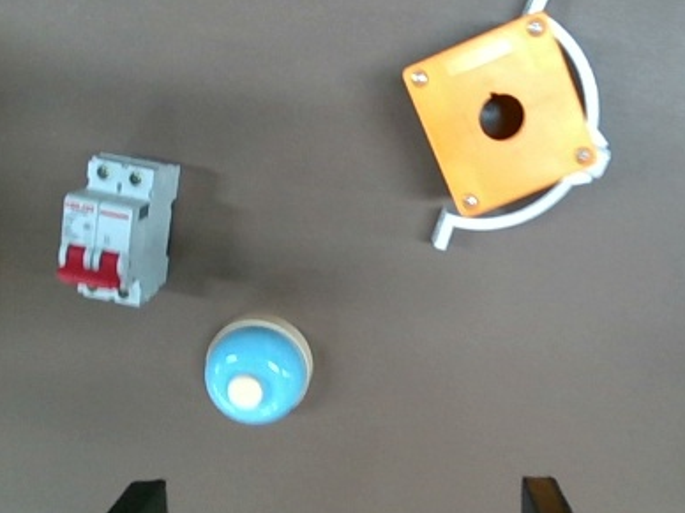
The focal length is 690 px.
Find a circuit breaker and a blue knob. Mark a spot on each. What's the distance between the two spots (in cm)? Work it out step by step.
Circuit breaker: at (115, 221), depth ≈ 34.2 cm
Blue knob: at (262, 362), depth ≈ 39.0 cm
Difference across the image ≈ 10.2 cm
Depth difference = 39.0 - 34.2 = 4.8 cm
Distance = √(difference across the image² + depth difference²) = √(10.2² + 4.8²) = 11.3 cm
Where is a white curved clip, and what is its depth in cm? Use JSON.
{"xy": [445, 224], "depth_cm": 37.7}
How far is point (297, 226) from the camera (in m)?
0.405
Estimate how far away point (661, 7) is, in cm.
36.7
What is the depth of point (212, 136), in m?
0.395
